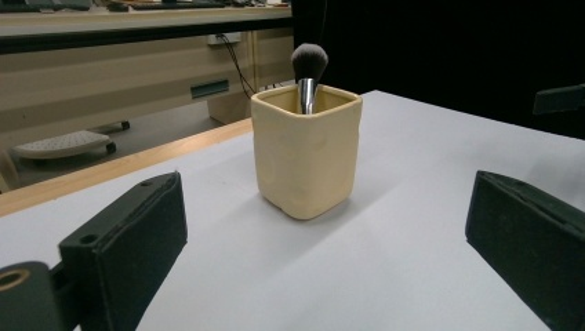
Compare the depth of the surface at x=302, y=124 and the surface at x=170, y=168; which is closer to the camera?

surface at x=302, y=124

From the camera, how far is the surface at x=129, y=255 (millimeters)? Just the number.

65

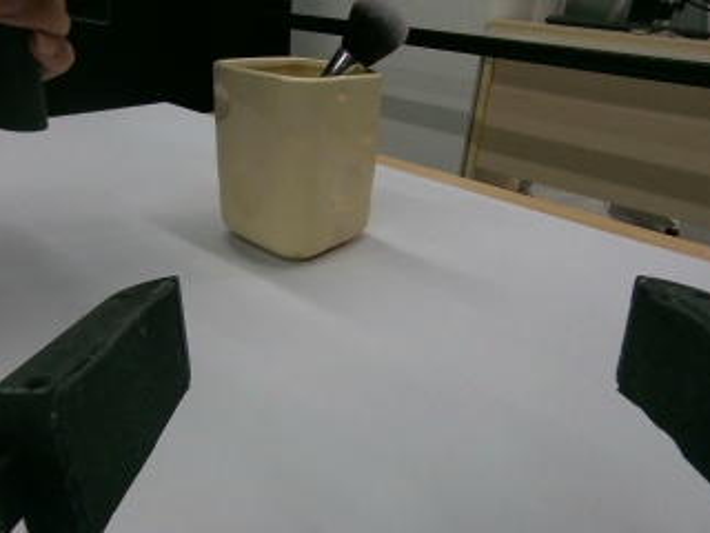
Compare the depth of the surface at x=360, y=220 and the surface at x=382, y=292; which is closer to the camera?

surface at x=382, y=292

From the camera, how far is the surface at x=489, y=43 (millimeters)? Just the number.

1078

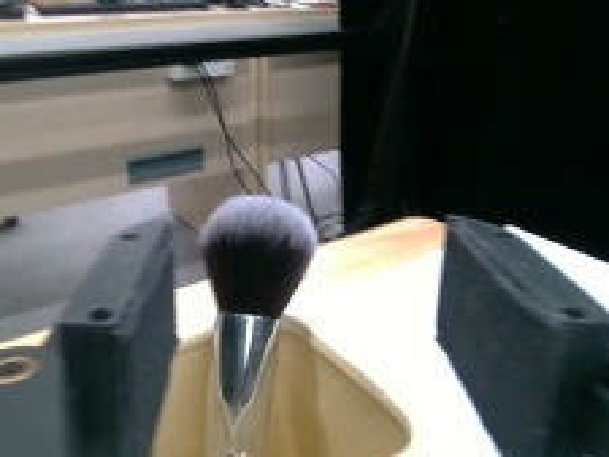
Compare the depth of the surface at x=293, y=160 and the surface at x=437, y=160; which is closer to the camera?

surface at x=437, y=160

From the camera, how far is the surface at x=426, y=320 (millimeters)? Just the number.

398

